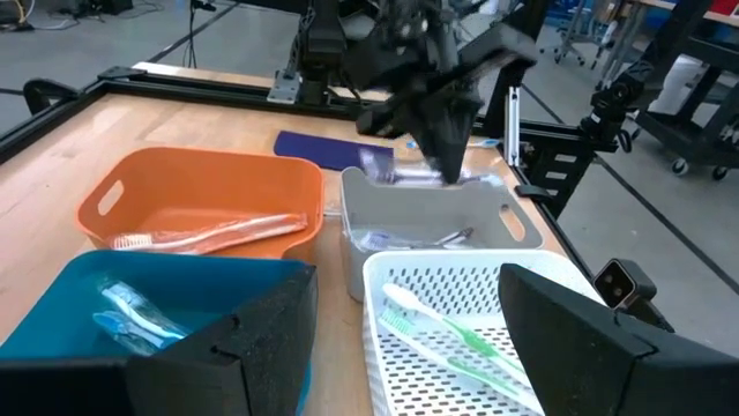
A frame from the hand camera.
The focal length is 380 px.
| distance camera to the spot at 424,197 | 0.46 m. |
| distance camera to the spot at 714,251 | 1.90 m. |
| distance camera to the spot at 460,205 | 0.48 m. |
| distance camera to the spot at 706,264 | 1.80 m. |
| distance camera to the spot at 91,64 | 2.80 m. |
| distance camera to the spot at 557,32 | 4.85 m. |
| the spot at 722,86 range from camera | 2.98 m. |
